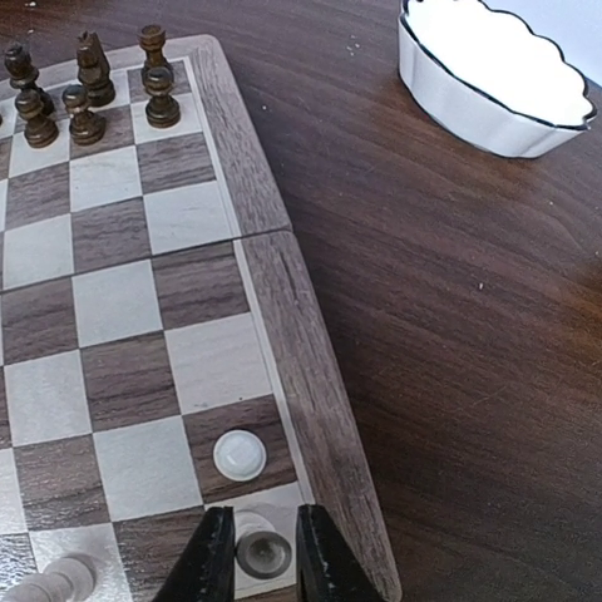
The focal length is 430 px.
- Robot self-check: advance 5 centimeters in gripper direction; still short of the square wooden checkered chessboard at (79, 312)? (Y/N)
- Y
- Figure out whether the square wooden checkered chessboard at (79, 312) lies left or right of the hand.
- Left
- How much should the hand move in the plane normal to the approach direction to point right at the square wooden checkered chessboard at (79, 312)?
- Left 6.6 centimeters, up 2.5 centimeters
